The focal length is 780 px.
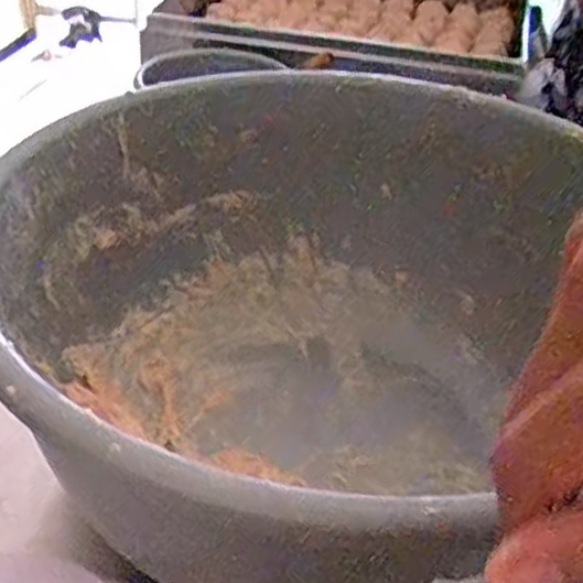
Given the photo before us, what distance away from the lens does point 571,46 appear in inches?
44.96

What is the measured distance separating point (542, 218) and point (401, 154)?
101mm

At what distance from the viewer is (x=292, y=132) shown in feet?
1.83

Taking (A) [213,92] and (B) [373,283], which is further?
(B) [373,283]

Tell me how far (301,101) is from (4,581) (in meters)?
0.36

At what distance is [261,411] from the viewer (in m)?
0.51

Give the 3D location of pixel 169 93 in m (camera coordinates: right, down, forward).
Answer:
(-0.078, -0.125, 0.505)

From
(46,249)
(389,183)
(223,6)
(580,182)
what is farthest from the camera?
(223,6)

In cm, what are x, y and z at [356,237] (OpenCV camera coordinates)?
(4.6, -3.8, 58.4)

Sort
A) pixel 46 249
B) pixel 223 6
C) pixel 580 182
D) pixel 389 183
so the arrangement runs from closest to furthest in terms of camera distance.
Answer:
pixel 46 249 < pixel 580 182 < pixel 389 183 < pixel 223 6

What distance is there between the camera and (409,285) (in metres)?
0.58

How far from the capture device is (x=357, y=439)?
0.50 metres

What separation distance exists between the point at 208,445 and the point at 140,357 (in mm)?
91

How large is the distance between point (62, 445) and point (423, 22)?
94.9 centimetres

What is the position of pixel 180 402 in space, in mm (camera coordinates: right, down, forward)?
(-74, 74, 508)

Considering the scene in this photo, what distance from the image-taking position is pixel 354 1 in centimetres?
108.1

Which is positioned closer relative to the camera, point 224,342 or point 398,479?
point 398,479

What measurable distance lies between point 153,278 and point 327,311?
13.4 centimetres

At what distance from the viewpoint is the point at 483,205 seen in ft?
1.79

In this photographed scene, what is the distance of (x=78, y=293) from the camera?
489 mm

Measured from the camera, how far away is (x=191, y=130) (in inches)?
20.89

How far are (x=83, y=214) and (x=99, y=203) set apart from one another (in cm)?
1.5

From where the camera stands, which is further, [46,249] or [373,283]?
[373,283]
